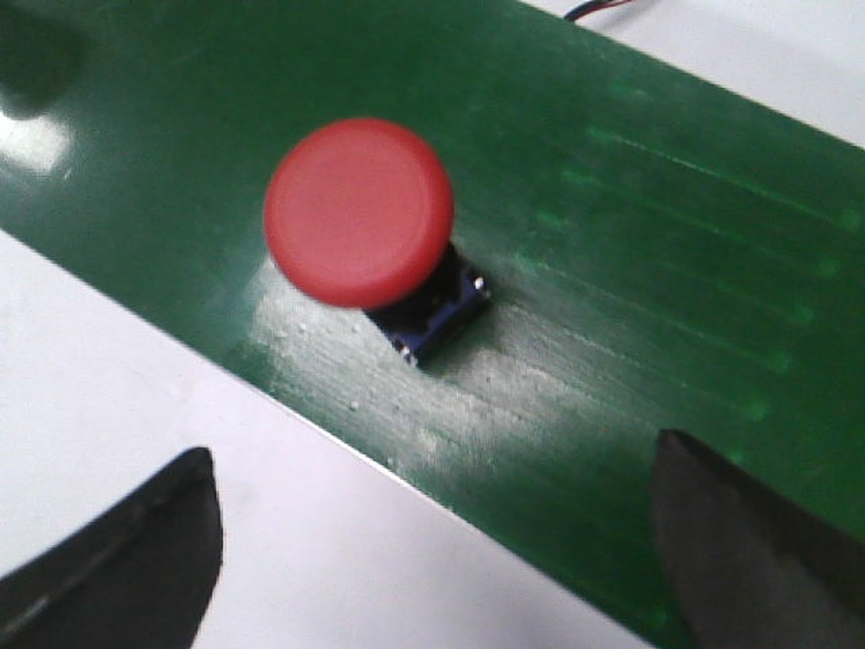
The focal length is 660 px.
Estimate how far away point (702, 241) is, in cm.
19.3
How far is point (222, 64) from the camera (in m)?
0.23
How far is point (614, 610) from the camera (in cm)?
17.6
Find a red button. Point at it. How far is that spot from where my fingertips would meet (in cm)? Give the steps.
Where the fingertips would meet: at (445, 491), depth ≈ 11.7 cm
Red button: at (358, 203), depth ≈ 12.4 cm
Forward = object depth − fingertip depth = 12.4 − 11.7 = 0.7 cm
Right of the fingertips ≈ -1.6 cm
Down from the fingertips ≈ -5.2 cm
Total distance = √(forward² + right² + down²) = √(0.7² + (-1.6)² + (-5.2)²) = 5.5 cm
